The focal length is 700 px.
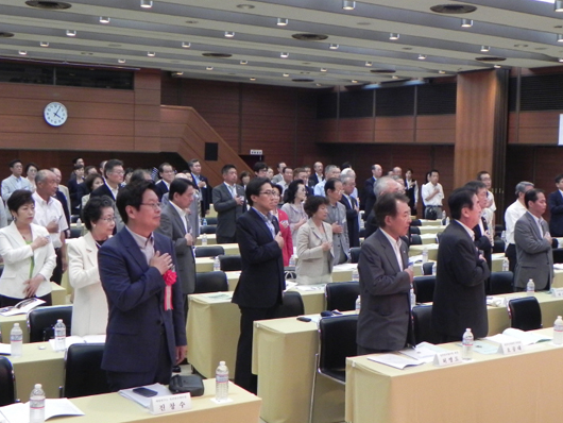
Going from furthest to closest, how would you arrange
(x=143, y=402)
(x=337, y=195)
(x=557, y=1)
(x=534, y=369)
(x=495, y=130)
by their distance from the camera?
1. (x=495, y=130)
2. (x=557, y=1)
3. (x=337, y=195)
4. (x=534, y=369)
5. (x=143, y=402)

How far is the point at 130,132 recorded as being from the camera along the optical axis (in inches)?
636

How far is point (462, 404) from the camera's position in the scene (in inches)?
145

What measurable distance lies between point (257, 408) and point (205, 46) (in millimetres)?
10355

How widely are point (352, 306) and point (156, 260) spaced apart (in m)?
2.57

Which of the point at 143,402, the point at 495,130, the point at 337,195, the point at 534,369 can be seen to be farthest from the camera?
the point at 495,130

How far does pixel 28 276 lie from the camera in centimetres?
500

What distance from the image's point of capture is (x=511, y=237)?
7.24 meters

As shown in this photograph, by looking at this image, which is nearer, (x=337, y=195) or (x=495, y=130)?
(x=337, y=195)

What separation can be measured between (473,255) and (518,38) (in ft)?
24.6

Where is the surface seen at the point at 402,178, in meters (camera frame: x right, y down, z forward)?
(3.09, -0.86, 17.77)

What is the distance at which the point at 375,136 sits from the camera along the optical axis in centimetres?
1810

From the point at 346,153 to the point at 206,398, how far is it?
56.5 feet

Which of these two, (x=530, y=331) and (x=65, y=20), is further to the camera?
(x=65, y=20)

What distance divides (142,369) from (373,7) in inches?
283

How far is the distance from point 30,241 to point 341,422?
2476 mm

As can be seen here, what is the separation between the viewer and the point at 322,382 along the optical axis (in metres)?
4.57

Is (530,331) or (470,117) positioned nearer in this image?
(530,331)

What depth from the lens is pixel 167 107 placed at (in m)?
16.8

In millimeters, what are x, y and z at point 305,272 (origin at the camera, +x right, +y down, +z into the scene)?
(199, 504, 5757)

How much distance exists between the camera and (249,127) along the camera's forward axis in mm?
19509

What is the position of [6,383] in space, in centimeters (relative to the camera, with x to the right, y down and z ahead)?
(-128, 80, 333)

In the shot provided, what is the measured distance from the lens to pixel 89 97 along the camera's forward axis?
15.8 metres
